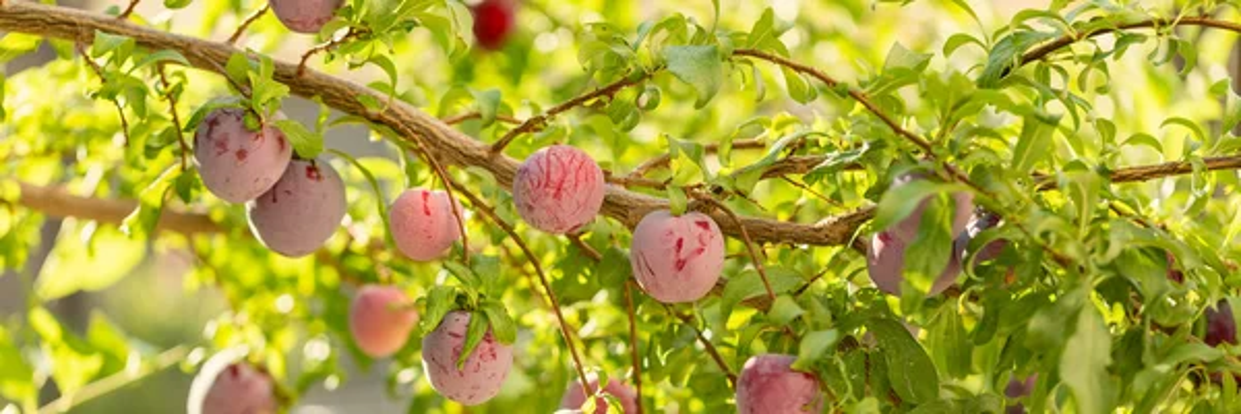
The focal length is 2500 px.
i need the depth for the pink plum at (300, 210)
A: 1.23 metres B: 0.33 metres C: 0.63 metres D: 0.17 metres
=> A
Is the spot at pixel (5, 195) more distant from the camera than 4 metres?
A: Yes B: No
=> B
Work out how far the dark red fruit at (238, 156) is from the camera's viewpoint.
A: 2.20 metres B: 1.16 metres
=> B
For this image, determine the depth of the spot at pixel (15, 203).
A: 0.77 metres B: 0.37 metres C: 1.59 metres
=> C
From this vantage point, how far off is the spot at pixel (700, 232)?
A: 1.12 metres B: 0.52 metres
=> A
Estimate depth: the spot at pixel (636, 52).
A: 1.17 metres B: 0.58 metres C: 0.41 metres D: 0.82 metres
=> A
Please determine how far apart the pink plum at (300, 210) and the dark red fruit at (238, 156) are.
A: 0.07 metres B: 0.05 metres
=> A
